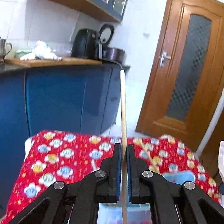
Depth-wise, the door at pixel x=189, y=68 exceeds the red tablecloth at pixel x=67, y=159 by 87.3 cm.
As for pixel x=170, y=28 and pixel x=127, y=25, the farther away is pixel x=127, y=25.
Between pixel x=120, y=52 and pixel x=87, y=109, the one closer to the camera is pixel x=87, y=109.
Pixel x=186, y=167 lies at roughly 37.6 cm from the camera.
